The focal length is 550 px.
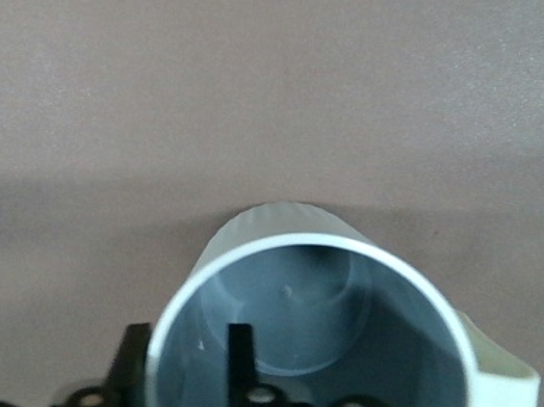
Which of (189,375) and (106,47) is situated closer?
(189,375)

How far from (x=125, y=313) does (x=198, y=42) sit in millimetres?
123

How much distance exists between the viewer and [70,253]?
9.39 inches

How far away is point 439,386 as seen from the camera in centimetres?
15.9

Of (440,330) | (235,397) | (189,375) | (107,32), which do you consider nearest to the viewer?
(235,397)

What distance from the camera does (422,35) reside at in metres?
0.226

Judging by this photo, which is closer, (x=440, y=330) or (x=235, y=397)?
(x=235, y=397)

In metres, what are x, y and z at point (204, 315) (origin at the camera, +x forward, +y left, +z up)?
(0.214, 0.026, -0.043)

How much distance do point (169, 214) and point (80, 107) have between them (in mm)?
61

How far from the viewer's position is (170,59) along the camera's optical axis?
22.7 centimetres

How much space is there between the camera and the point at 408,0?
22.4 centimetres

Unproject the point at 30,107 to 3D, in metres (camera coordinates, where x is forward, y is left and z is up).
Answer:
(0.230, 0.107, 0.043)

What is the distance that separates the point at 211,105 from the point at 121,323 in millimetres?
104

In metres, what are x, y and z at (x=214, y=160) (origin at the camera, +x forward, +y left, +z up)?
(0.232, 0.025, 0.019)

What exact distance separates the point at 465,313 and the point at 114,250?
15.1 centimetres

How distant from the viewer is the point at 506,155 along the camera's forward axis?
23.0cm

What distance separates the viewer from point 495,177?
0.231m

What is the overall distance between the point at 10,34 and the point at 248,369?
18.3cm

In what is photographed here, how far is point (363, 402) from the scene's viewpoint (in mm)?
116

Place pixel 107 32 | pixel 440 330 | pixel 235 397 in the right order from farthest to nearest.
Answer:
1. pixel 107 32
2. pixel 440 330
3. pixel 235 397

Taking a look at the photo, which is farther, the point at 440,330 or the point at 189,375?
the point at 189,375

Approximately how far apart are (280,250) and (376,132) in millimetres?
63

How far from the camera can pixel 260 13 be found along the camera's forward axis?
226 millimetres
